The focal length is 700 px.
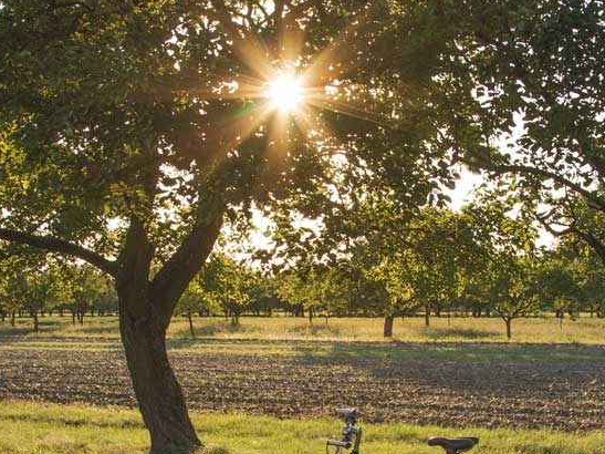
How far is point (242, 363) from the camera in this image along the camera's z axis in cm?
3837

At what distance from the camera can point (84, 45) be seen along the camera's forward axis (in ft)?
27.1

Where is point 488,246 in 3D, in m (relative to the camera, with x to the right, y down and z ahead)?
(3.26, 0.34, 12.04)

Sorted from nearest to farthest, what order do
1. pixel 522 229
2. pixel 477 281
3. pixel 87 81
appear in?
pixel 87 81 → pixel 522 229 → pixel 477 281

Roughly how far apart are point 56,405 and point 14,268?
7.34 meters

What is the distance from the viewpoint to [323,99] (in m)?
8.88

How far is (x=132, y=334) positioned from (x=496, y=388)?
1674 centimetres

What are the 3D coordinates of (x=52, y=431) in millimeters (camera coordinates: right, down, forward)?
(-5816, 4833, 17385)

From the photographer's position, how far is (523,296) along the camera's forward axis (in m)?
45.6

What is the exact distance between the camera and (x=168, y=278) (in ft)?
43.9

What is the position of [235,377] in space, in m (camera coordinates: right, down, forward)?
(-2.89, 6.61, 31.42)

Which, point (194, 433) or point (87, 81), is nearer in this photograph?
point (87, 81)

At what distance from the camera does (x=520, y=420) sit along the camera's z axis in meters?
18.7

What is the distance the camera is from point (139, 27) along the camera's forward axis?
7.92 metres

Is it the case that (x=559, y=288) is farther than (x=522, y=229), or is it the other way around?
(x=559, y=288)

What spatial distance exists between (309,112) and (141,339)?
21.1 feet

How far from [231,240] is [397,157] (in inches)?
314

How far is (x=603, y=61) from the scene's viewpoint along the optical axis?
6.38m

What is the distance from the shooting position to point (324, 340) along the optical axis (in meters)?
58.3

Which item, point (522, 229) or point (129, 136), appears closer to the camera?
point (129, 136)

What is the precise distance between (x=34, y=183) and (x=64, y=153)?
5.82 ft

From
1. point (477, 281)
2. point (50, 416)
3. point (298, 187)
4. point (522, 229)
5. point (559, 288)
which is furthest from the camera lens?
point (559, 288)

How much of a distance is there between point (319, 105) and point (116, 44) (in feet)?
7.87
